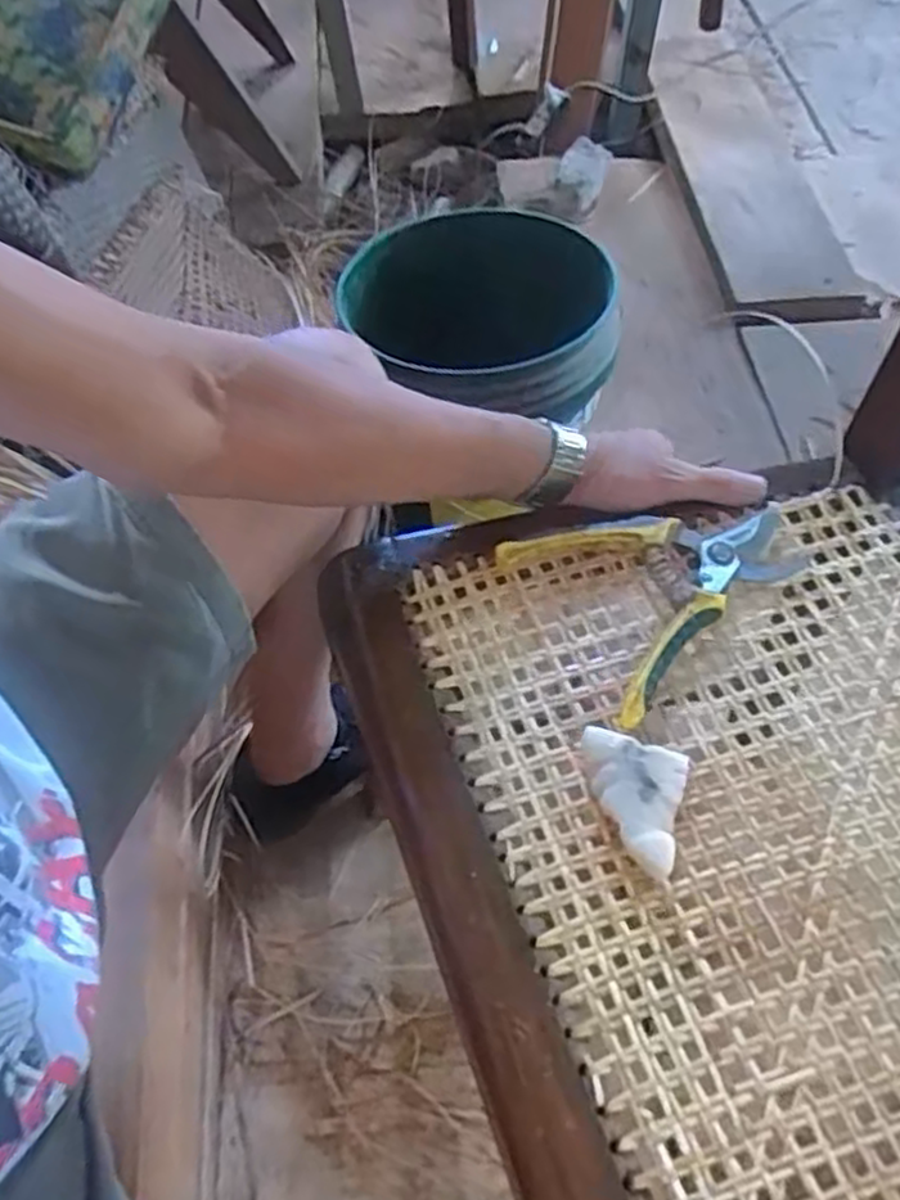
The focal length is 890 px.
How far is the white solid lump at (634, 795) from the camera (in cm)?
47.9
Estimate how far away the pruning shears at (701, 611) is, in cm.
55.4
